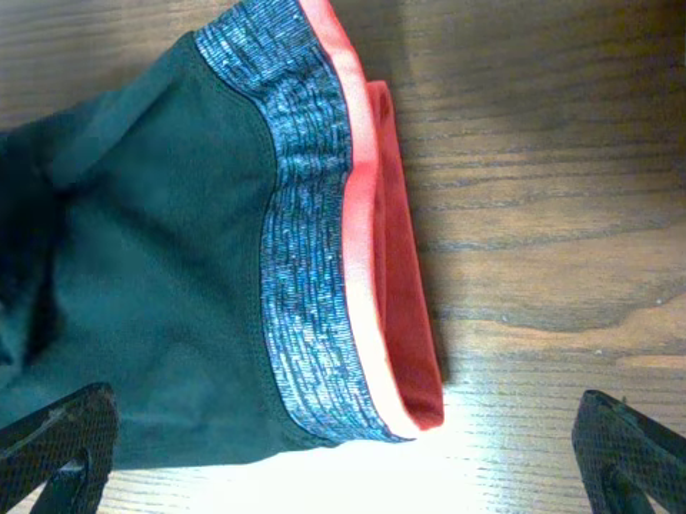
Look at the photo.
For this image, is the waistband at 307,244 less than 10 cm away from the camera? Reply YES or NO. NO
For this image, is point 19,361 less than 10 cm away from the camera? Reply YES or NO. NO
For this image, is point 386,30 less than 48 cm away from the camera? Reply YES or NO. YES
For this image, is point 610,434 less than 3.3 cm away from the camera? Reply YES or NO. NO
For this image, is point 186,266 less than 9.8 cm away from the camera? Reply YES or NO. NO
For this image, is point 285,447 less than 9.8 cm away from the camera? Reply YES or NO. NO
